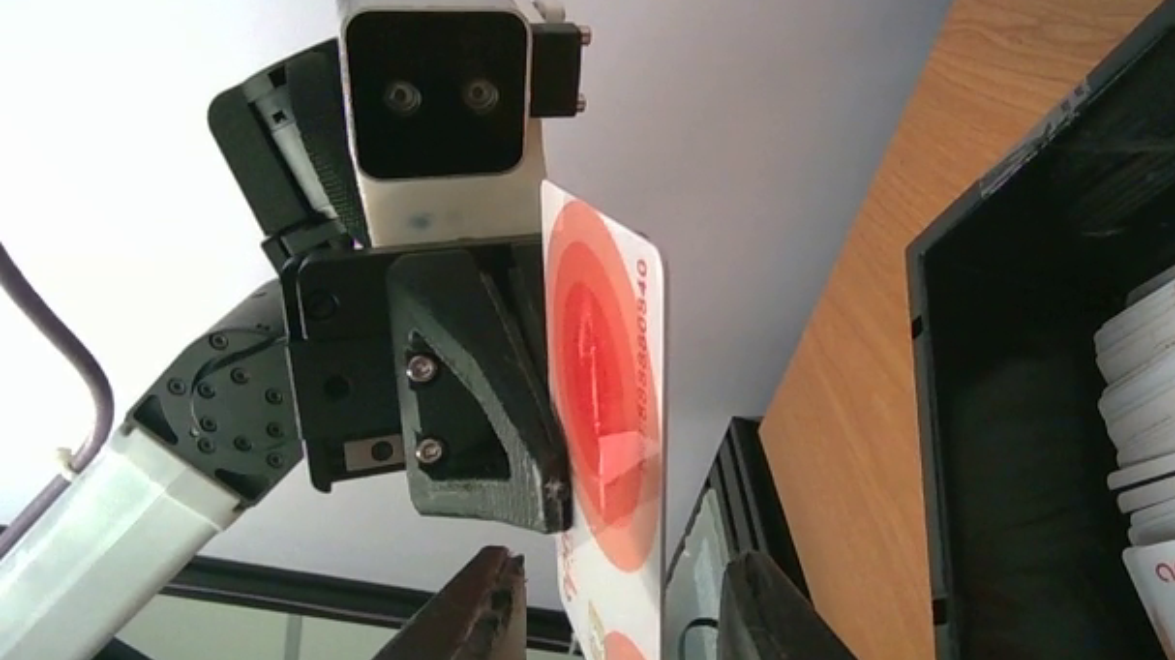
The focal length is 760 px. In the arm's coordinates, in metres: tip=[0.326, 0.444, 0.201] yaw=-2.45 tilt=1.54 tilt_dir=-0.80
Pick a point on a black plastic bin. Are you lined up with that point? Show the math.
Black plastic bin: at (1119, 186)
Spot straight below the gripper: (651, 581)
Gap right in the image ~ 0.035 m
Gap up in the image ~ 0.144 m
Image right, in the arm's axes = (cos(yaw), sin(yaw)) = (cos(-2.45), sin(-2.45)) = (-0.770, -0.638)
Image up, in the arm's axes = (-sin(yaw), cos(yaw)) = (0.638, -0.770)
Move = gap right * image right + gap up * image up = 0.035 * (-0.770, -0.638) + 0.144 * (0.638, -0.770) = (0.065, -0.133) m
Goal = tip + move = (0.326, 0.444) + (0.065, -0.133) = (0.391, 0.311) m
Length of the move = sqrt(0.065**2 + (-0.133)**2) = 0.148 m
Lined up (within 0.02 m)? 0.148 >= 0.02, so no
